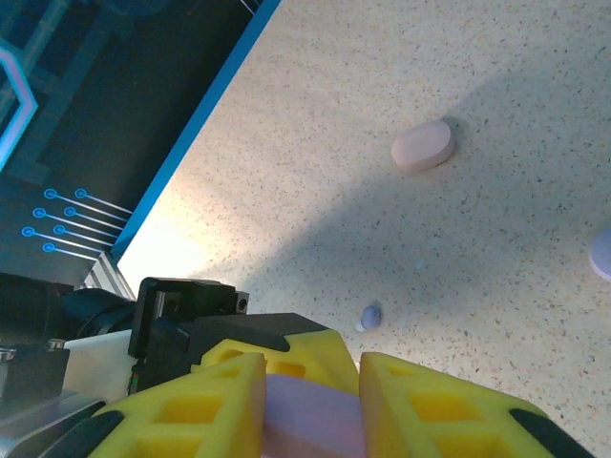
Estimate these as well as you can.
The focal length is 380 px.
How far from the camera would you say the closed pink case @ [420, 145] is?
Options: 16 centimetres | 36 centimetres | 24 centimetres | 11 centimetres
36 centimetres
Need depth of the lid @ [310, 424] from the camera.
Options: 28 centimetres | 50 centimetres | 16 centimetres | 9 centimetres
9 centimetres
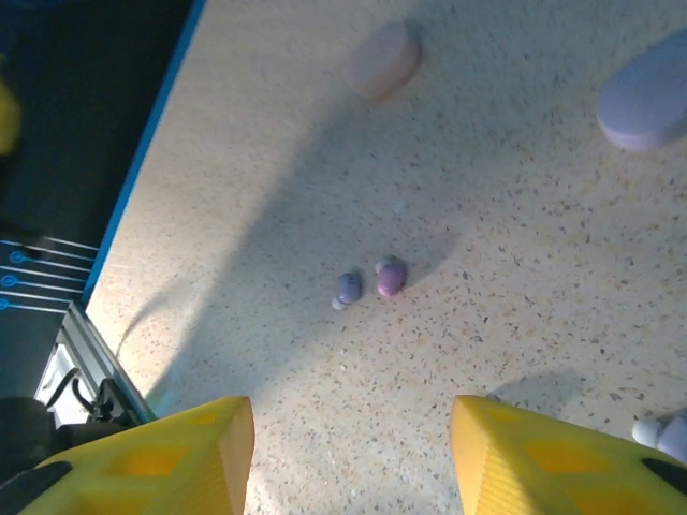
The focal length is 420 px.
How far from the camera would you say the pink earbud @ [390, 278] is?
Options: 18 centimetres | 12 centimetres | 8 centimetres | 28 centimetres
28 centimetres
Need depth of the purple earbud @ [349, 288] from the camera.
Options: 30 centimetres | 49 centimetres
30 centimetres
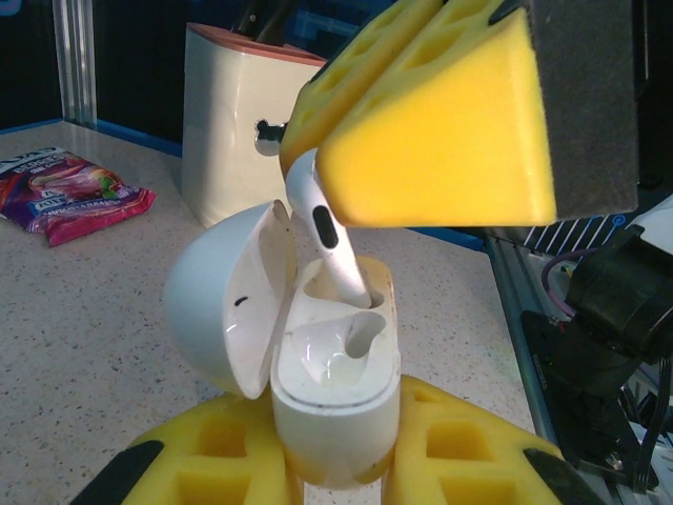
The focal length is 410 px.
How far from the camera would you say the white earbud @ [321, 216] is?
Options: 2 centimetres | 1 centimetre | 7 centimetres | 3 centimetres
7 centimetres
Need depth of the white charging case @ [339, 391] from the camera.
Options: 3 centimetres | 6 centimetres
6 centimetres
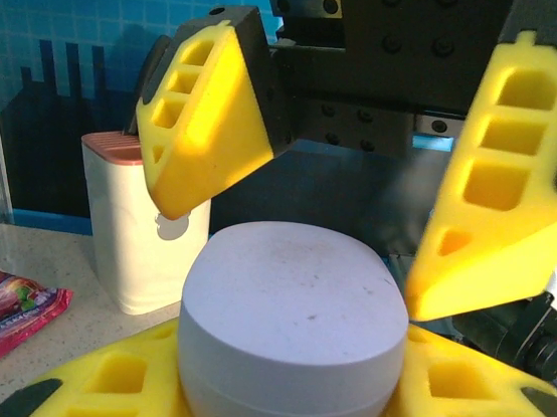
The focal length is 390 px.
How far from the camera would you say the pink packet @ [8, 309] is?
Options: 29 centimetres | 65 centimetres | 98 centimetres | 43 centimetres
43 centimetres
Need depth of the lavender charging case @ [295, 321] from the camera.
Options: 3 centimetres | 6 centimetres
6 centimetres
